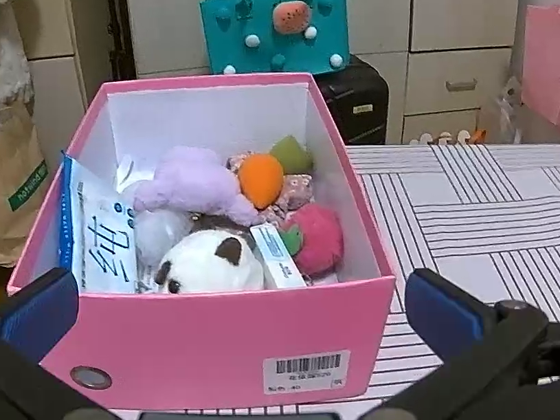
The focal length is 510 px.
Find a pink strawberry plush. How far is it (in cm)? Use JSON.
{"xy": [317, 238], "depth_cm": 37.1}
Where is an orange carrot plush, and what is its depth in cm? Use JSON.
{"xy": [262, 180], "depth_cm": 43.5}
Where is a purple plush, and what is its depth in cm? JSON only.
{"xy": [189, 183], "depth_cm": 41.4}
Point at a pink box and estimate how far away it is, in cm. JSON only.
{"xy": [217, 348], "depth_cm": 25.9}
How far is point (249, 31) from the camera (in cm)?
100.8
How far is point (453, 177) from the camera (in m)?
0.51
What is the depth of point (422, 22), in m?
1.24
